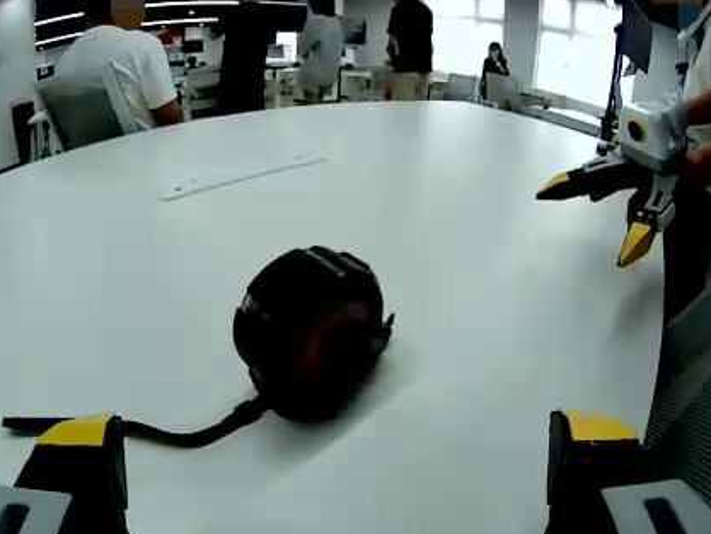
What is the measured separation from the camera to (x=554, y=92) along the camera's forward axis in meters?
4.241

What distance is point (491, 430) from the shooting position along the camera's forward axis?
191 millimetres

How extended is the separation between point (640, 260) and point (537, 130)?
86.4cm

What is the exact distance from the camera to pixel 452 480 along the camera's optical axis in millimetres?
165

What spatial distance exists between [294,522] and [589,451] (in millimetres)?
141

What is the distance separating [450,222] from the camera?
0.414 metres

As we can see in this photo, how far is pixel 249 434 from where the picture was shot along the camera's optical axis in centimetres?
18.7

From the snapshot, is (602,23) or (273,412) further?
(602,23)

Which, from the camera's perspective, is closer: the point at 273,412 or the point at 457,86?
the point at 273,412

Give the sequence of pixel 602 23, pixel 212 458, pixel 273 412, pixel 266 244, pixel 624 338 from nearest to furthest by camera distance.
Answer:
pixel 212 458
pixel 273 412
pixel 624 338
pixel 266 244
pixel 602 23

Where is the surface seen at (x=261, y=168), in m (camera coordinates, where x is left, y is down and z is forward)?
(0.153, -0.158, 0.556)

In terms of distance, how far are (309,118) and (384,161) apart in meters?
0.438

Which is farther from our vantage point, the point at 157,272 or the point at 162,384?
the point at 157,272

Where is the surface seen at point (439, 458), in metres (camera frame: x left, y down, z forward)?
(-0.046, 0.107, 0.178)

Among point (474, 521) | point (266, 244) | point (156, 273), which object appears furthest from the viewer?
point (266, 244)

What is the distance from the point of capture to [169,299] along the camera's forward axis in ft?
0.916

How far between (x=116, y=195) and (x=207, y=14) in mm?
6939

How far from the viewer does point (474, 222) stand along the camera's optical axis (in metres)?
0.416

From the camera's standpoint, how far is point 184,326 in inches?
10.06

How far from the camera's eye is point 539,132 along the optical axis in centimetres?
102.7

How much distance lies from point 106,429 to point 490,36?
6443 millimetres

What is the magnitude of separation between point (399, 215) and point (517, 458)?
0.306 m

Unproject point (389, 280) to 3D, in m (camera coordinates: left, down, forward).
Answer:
(-0.029, 0.012, 0.314)
